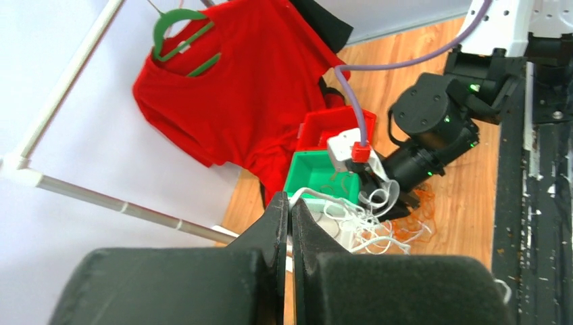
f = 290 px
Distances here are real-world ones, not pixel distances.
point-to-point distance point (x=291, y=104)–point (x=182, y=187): 38.1 centimeters.
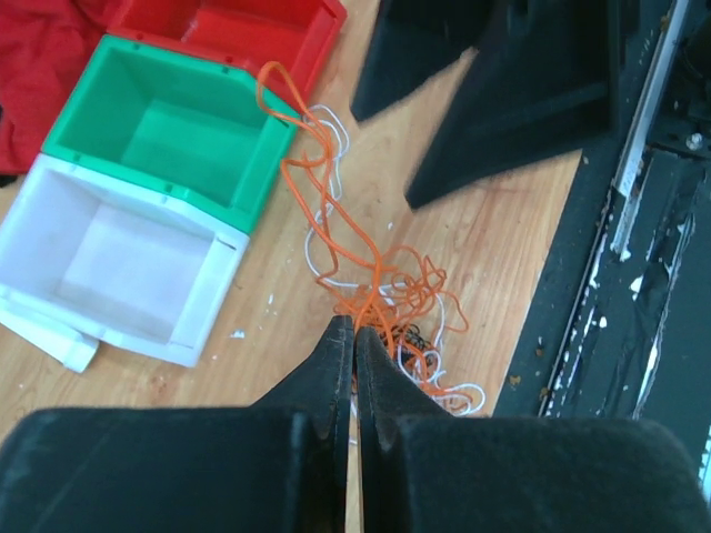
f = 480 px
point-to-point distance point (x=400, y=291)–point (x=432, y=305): 3.1 centimeters.
